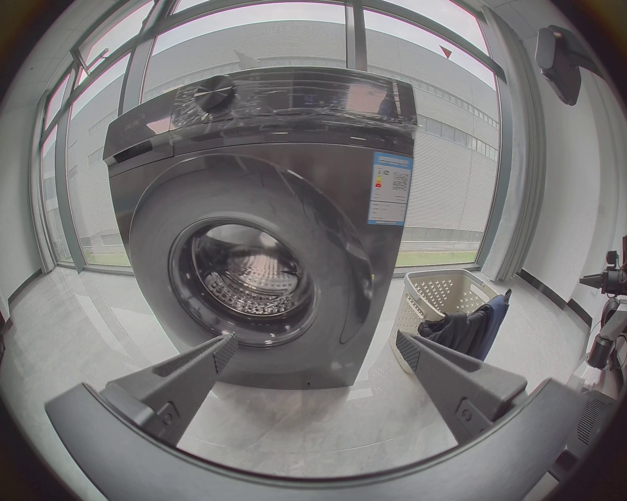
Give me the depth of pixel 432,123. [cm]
Roughly 82.0 cm.
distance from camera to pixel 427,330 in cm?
That's 38.9 cm.
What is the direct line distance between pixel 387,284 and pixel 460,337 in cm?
Just about 34.6 cm.
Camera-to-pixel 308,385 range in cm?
The depth is 47.3 cm.
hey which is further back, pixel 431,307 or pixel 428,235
Pixel 428,235, it's more distant.
